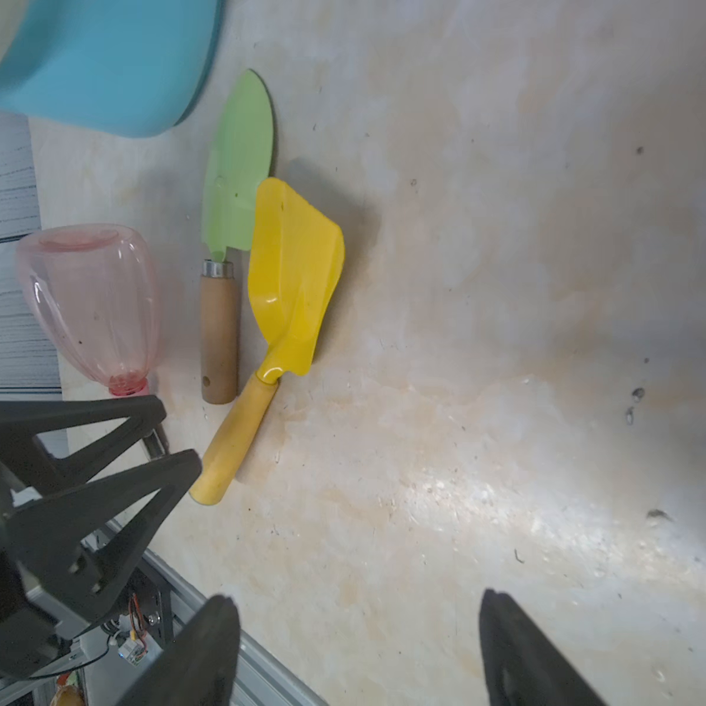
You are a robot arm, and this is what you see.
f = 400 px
<question>For a straight-on approach to the light-blue bucket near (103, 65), what lateral and vertical repositioning does the gripper need first? (Unit: mm) Just the number. Positive means right and up.</question>
<answer>[-135, +131]</answer>
<question>Align with the green trowel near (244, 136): left or right?</question>
<answer>left</answer>
<question>How far ahead of your fingertips is the green trowel, counting only the way the gripper faces? (Unit: mm) Just the number.</question>
<answer>198</answer>
<question>gripper pushed 90mm where it points... still short of the light-blue bucket?</question>
<answer>yes</answer>
